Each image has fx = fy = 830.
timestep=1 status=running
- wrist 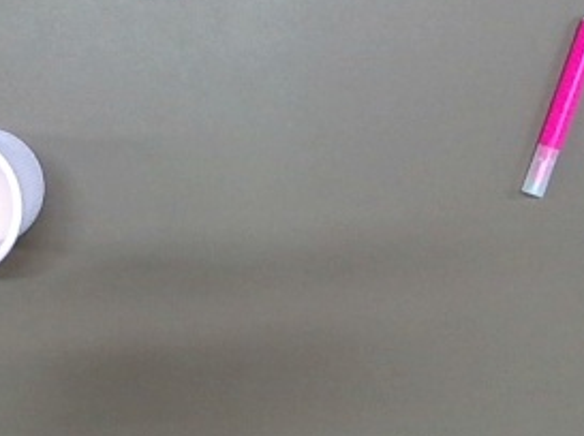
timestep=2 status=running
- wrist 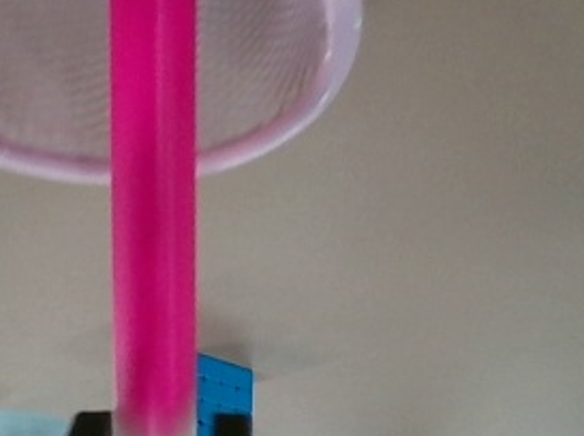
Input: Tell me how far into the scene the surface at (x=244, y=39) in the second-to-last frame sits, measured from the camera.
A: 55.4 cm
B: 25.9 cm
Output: A
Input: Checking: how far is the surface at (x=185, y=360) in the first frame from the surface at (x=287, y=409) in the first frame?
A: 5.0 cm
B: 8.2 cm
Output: B
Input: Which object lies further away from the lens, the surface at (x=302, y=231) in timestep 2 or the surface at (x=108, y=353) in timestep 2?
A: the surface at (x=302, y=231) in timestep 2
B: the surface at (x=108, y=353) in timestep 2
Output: B
